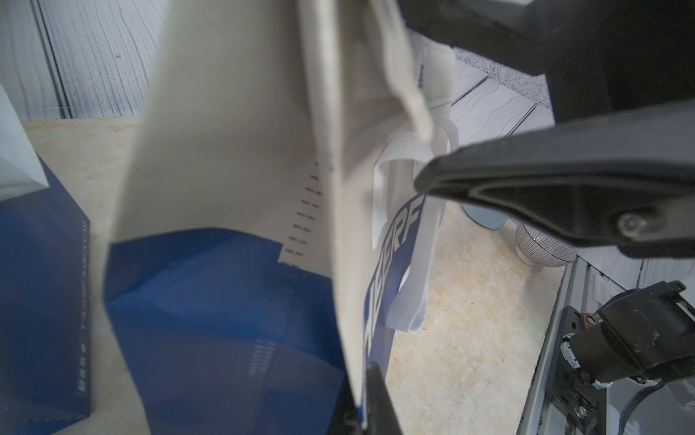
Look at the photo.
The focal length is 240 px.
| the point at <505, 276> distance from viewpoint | 0.449 m |
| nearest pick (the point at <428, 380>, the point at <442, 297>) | the point at <428, 380> |
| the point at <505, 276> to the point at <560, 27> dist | 0.445 m |
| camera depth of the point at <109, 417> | 0.181 m |
